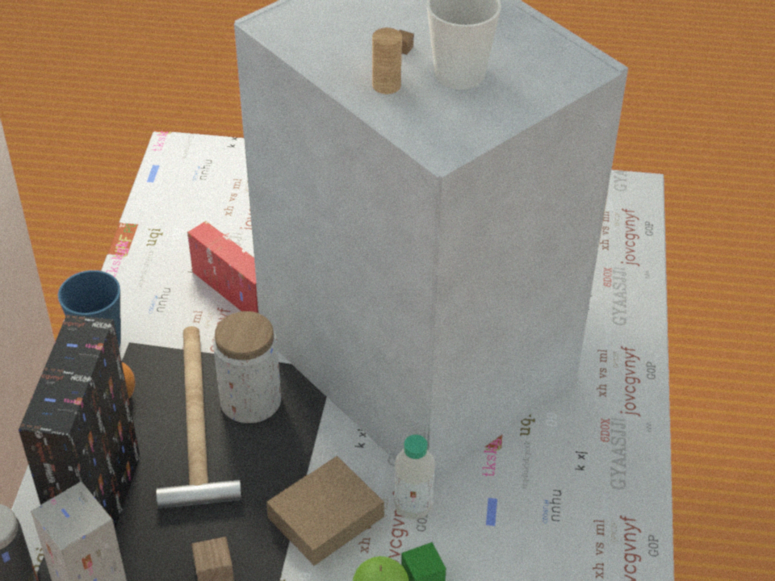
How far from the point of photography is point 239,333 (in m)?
1.870

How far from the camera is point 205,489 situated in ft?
6.039

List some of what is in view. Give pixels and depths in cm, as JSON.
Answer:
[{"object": "bottle", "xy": [414, 478], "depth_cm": 177.8}]

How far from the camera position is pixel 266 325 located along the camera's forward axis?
1881mm

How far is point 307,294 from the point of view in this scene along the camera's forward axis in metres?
1.872

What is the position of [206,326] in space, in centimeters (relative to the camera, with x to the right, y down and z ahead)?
(-27.2, 5.4, 208.1)

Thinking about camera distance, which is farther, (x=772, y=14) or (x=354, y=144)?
(x=772, y=14)

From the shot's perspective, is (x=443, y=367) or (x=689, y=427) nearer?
(x=443, y=367)

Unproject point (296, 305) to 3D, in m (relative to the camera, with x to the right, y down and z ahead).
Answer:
(-0.126, 0.021, 1.918)

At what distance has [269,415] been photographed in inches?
76.83

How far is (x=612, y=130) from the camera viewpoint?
5.464ft

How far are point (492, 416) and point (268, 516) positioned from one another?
0.330 m

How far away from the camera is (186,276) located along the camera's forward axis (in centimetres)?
215.4

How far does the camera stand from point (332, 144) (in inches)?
63.87

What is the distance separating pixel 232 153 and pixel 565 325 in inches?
29.51

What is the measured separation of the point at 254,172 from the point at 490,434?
1.594 feet

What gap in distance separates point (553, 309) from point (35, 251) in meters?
1.921

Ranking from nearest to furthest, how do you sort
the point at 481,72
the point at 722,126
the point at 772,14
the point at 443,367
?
the point at 481,72 < the point at 443,367 < the point at 722,126 < the point at 772,14
